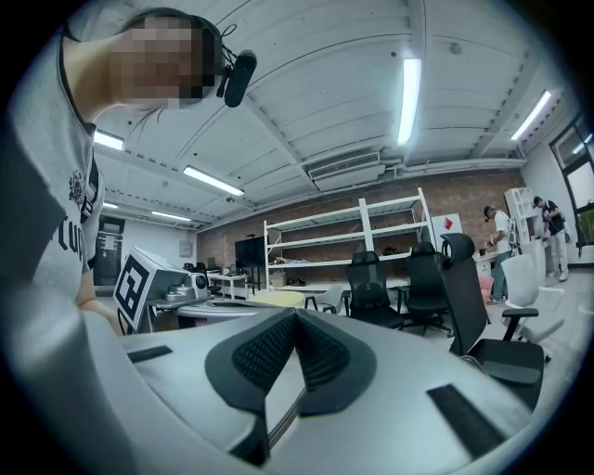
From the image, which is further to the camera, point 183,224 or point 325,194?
point 183,224

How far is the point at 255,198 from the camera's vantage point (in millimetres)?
3432

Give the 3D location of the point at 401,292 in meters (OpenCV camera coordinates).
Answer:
(0.955, 0.540, 1.079)

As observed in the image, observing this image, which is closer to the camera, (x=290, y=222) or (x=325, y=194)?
(x=290, y=222)

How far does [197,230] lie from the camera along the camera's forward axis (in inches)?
190.75

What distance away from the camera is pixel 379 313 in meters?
1.169

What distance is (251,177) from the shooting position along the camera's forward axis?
2.565m

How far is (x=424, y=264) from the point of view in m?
1.373

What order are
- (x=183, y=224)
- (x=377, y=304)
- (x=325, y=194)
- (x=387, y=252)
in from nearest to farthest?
(x=377, y=304)
(x=387, y=252)
(x=325, y=194)
(x=183, y=224)

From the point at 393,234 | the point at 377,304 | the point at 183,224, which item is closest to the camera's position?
the point at 377,304

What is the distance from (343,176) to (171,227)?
19.093 ft

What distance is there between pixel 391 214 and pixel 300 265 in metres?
1.889

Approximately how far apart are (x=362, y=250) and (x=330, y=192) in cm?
130.7

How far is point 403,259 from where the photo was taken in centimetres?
204.0

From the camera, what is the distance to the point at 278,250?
3156mm

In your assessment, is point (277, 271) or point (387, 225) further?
point (277, 271)

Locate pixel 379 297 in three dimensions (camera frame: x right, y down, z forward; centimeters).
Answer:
(87.7, 68.4, 133.3)

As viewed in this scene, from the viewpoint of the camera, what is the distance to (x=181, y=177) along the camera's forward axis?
2007 millimetres

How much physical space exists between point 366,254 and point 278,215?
7.624ft

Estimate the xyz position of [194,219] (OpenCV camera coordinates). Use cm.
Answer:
(-341.0, -50.1, 396.7)

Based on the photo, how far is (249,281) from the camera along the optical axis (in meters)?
3.327

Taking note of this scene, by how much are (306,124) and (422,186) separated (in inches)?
92.63

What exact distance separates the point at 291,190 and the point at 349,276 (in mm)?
2368
